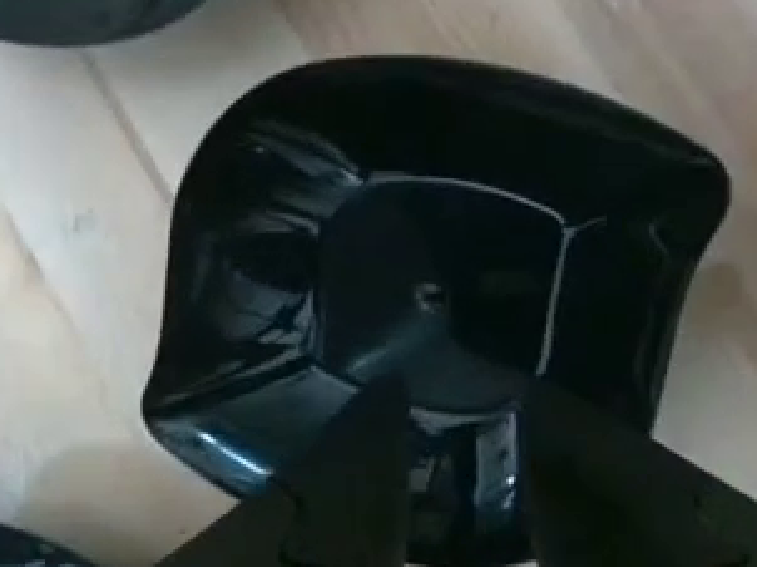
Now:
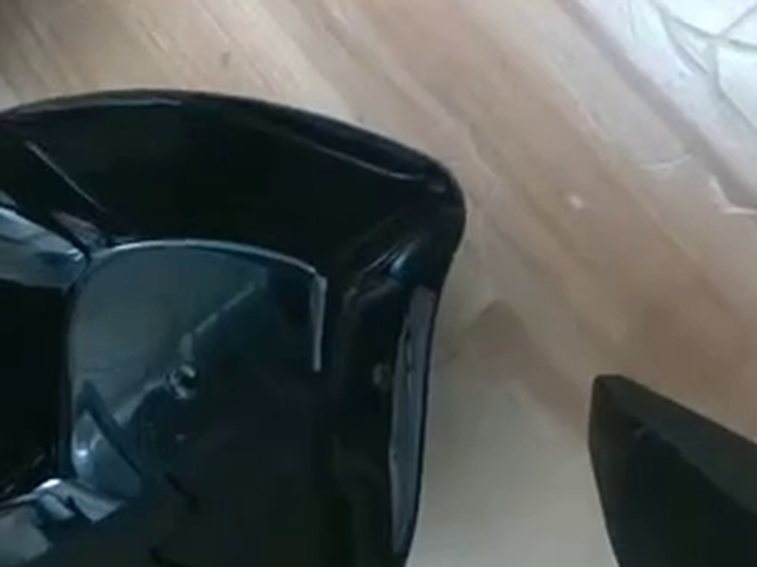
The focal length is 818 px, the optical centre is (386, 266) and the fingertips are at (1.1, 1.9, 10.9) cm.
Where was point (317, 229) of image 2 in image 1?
[575, 189]
